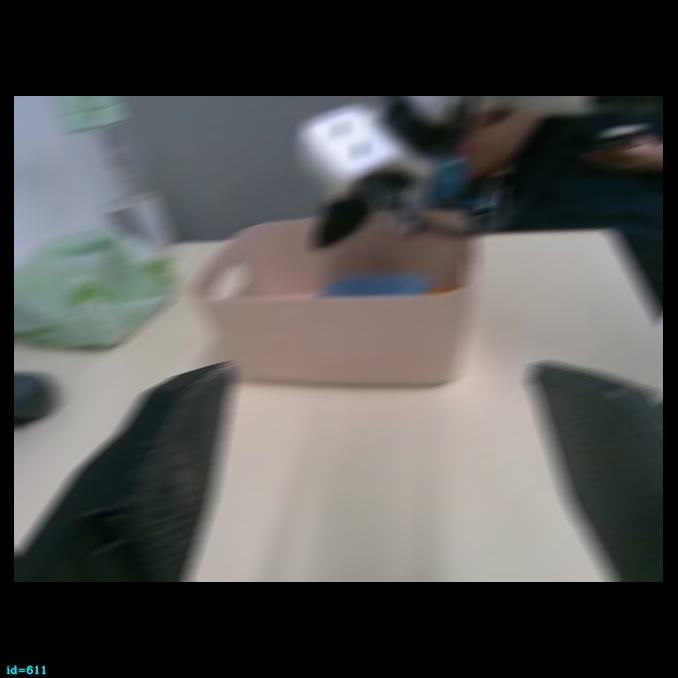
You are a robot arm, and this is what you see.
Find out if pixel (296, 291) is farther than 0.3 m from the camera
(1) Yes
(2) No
1
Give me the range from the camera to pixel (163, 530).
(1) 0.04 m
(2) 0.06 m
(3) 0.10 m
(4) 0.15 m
2
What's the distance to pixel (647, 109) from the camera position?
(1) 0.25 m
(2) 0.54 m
1
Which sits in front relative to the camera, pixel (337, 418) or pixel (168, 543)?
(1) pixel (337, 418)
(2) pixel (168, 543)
2
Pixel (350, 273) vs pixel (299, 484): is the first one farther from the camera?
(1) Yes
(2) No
1
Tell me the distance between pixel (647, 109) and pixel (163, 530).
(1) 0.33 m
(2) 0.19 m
1
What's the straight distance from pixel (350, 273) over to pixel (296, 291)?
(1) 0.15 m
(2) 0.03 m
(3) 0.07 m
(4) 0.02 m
3
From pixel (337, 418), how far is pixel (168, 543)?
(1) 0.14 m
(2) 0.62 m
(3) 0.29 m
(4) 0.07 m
3
